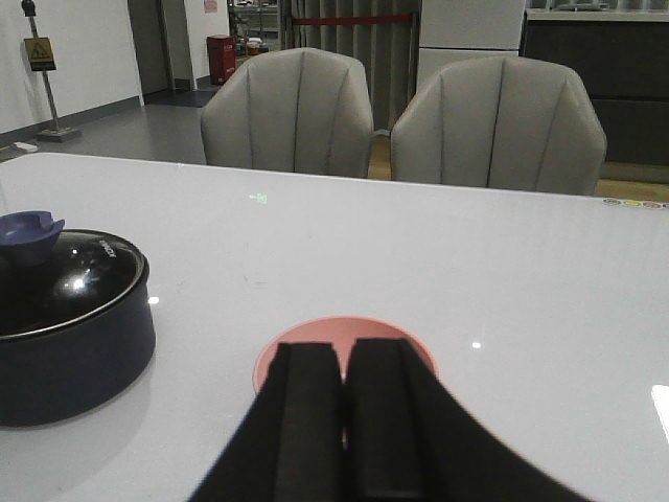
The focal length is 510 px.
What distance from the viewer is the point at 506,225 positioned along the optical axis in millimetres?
757

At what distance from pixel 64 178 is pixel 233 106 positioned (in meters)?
0.517

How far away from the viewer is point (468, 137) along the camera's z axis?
4.269ft

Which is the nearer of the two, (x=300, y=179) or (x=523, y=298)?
(x=523, y=298)

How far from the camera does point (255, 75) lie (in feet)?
4.580

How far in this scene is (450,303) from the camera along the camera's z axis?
1.869ft

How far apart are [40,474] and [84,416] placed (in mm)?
56

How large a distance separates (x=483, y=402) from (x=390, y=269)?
23.7 cm

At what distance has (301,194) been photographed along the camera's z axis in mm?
889

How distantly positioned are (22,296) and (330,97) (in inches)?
41.88

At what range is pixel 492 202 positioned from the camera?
838mm

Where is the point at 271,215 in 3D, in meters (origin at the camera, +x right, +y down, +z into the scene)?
(-0.106, -0.038, 0.806)

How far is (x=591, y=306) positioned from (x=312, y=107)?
100.4 centimetres

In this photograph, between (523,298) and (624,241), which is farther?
(624,241)

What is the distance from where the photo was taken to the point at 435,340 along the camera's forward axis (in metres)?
0.512

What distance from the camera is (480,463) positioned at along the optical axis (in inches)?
2.90

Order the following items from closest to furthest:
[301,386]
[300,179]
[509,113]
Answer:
[301,386], [300,179], [509,113]

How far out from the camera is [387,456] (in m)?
0.086

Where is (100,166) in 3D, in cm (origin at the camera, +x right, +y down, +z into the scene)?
(-48.6, -14.9, 105.4)

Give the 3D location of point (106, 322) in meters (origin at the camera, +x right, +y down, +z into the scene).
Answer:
(-0.186, 0.066, 0.412)

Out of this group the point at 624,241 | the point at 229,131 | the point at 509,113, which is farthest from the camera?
the point at 229,131

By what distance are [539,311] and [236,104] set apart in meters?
1.058

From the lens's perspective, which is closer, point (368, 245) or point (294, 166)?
point (368, 245)
